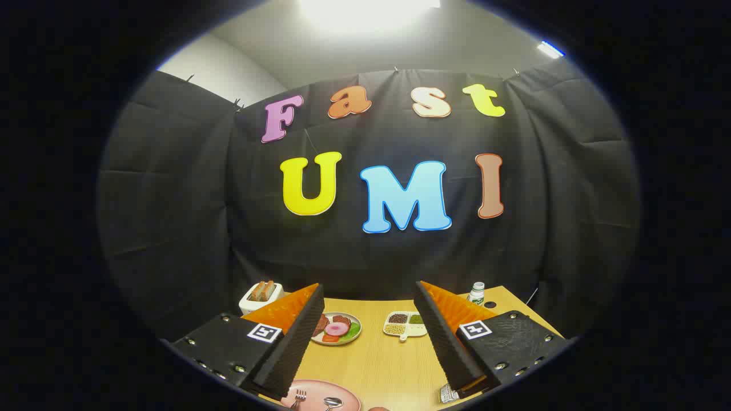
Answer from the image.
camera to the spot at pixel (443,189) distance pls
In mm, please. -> Its depth is about 565mm.
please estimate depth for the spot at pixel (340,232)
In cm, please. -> Maybe 61.6cm.
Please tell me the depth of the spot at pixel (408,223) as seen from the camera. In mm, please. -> Approximately 587mm.
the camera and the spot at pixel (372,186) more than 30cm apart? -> Yes.
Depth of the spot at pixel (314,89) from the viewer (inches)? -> About 21.2in from the camera.
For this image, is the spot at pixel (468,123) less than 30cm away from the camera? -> No.
